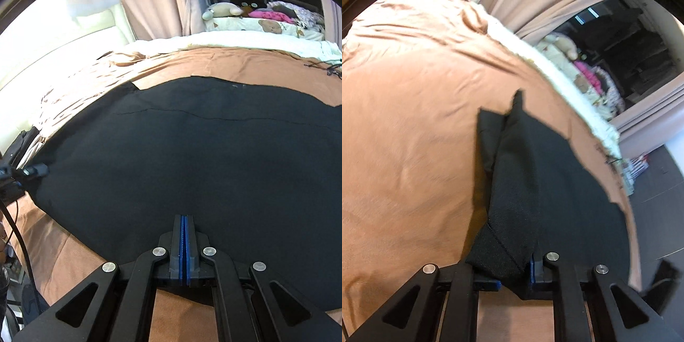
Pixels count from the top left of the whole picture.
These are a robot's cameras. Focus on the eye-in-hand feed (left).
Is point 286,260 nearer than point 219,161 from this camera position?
Yes

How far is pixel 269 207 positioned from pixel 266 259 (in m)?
0.04

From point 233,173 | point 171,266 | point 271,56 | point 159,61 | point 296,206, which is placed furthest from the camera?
point 159,61

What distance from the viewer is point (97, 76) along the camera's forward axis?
0.69m

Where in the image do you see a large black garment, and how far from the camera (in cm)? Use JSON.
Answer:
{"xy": [210, 163], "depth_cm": 16.1}

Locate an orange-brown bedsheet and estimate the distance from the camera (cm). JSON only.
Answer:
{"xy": [236, 62], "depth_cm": 42.8}

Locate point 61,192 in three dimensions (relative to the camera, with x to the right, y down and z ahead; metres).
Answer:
(-0.149, 0.029, 0.188)

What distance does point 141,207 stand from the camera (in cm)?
14.9

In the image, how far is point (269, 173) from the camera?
0.14 m

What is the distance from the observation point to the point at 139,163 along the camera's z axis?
18.6 centimetres

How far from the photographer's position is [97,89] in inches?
22.10

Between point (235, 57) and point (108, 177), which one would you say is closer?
point (108, 177)

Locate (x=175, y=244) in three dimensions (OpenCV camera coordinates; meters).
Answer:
(0.002, 0.041, 0.085)

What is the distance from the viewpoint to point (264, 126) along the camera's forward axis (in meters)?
0.17

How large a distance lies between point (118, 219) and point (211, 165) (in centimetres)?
10.3

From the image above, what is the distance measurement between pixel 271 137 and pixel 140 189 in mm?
153

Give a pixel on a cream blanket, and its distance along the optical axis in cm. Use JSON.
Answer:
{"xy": [210, 39], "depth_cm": 64.0}

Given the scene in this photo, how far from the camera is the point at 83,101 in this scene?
0.50 m

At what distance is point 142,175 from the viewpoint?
17.3 cm

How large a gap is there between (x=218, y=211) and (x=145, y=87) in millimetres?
419

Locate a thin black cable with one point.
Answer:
(339, 69)
